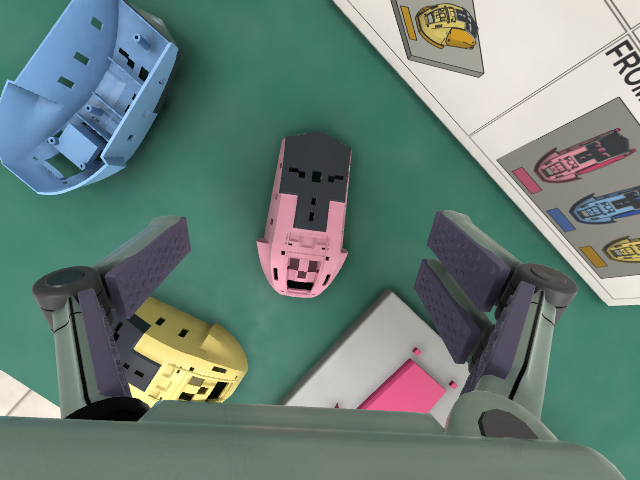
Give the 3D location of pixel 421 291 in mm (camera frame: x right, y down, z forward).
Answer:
(51, 26, 135)

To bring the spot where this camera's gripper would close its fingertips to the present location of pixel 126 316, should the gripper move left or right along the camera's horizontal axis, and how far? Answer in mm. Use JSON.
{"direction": "left", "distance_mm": 59}

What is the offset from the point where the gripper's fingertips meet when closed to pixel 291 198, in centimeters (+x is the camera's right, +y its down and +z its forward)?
(-1.3, -3.0, 4.8)

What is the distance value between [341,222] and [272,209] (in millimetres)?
52

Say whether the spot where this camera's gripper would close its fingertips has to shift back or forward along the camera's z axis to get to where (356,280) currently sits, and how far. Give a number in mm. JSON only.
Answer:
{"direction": "forward", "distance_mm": 95}

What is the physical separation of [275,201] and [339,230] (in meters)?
0.05

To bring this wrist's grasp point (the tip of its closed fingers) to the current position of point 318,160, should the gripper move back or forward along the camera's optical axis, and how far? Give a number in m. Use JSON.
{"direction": "forward", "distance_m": 0.052}

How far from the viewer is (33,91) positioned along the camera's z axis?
0.531 ft

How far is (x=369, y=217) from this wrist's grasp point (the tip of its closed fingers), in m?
0.10

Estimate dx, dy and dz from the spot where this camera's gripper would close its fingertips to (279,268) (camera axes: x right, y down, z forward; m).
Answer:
(-0.022, 0.017, 0.057)

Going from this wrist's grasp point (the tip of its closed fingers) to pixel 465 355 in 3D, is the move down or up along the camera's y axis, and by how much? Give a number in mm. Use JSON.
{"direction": "down", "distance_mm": 40}

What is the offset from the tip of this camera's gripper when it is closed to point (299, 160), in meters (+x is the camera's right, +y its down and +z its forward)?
(-0.008, -0.056, 0.052)

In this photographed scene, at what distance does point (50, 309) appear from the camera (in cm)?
7.5

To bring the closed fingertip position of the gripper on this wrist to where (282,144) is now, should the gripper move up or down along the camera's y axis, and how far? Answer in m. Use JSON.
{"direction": "up", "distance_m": 0.073}

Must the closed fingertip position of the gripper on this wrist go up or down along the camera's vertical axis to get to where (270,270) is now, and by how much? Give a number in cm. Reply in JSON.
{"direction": "down", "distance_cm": 1.9}

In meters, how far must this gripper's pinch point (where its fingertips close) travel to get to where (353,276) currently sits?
0.10

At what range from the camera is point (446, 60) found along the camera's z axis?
0.595ft

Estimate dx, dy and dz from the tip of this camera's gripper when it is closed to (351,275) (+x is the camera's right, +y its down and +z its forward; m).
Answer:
(0.031, 0.027, 0.094)

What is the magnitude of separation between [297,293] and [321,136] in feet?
0.38

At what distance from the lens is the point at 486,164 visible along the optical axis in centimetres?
21.7
